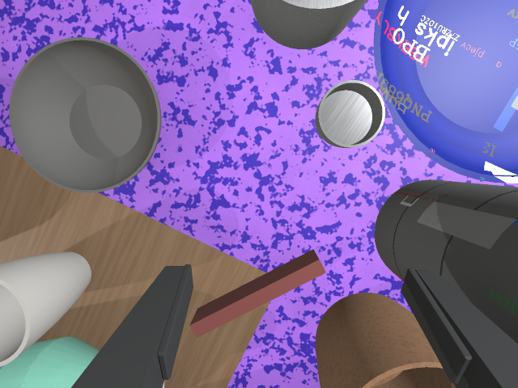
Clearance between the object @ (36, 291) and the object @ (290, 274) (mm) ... 68
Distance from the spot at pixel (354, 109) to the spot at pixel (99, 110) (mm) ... 156
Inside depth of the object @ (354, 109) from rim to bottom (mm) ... 15
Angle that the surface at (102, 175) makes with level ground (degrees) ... 46
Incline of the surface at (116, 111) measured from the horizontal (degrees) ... 0
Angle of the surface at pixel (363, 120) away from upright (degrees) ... 90
